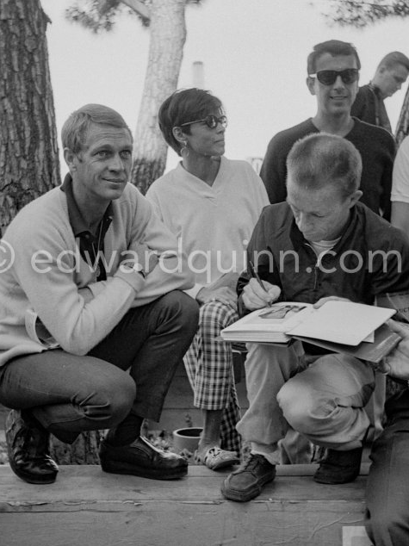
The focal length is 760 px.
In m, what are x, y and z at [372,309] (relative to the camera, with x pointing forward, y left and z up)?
(2.32, -0.51, -0.11)

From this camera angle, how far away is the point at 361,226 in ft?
8.45

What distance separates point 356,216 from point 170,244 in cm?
68

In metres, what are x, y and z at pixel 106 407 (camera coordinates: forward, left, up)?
(2.43, 0.32, -0.43)

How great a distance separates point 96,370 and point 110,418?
6.3 inches

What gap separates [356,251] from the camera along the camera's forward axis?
2.53m

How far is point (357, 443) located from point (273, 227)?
78 centimetres

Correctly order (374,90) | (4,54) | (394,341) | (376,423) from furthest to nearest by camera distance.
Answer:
1. (374,90)
2. (4,54)
3. (376,423)
4. (394,341)

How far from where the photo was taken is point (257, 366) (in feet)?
8.44

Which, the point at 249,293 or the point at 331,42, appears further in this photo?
the point at 331,42

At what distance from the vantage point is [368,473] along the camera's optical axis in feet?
8.67

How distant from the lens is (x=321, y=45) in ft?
11.9

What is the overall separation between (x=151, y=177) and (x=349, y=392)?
379cm

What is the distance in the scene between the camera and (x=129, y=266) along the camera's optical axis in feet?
8.74

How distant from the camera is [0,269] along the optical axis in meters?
2.59

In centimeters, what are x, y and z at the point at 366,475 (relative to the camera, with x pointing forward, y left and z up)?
(263, -56, -70)

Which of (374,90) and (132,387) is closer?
(132,387)

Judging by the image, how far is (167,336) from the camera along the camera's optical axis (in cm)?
264

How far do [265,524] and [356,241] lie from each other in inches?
37.9

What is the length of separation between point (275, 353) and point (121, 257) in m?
0.67

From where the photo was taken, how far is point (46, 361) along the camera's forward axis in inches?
98.1

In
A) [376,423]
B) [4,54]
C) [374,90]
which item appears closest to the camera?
[376,423]

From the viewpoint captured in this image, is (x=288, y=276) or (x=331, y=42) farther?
(x=331, y=42)
